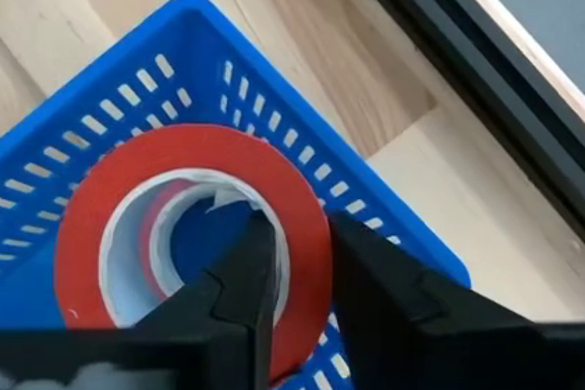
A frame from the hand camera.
Input: The gripper should point straight at the red tape roll at (188, 156). How far must it move in each in-plane direction?
Options: left by 2.8 centimetres, down by 2.1 centimetres | right by 2.8 centimetres, down by 2.1 centimetres | left by 2.8 centimetres, up by 2.1 centimetres | right by 2.8 centimetres, up by 2.1 centimetres
Output: left by 2.8 centimetres, up by 2.1 centimetres
